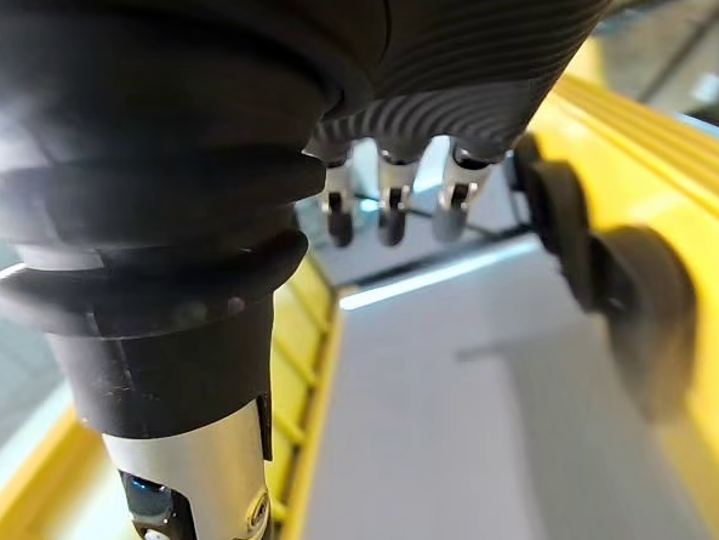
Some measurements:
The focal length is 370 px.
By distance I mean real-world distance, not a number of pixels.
[request] how far apart the spot at pixel <195, 282> and the spot at pixel <382, 108>
[reply] approx. 0.057 meters
[request] Pick the farther one: the spot at pixel <123, 109> or the spot at pixel <171, 422>.
[reply] the spot at pixel <171, 422>
[request] Give me the range from the camera to the spot at pixel <214, 536>.
[reply] approx. 0.079 meters
[request] What's the depth of the spot at pixel <665, 435> in this frame?
[reply] approx. 0.293 meters
[request] quick q: the spot at pixel <44, 107> farther from cam than the spot at pixel <382, 108>? Yes or no?
[reply] no
[request] What is the direct line distance between the spot at pixel <214, 536> and the spot at pixel <665, 435>?
[reply] approx. 0.356 meters
[request] The spot at pixel <195, 282> — depth?
[reply] approx. 0.055 meters
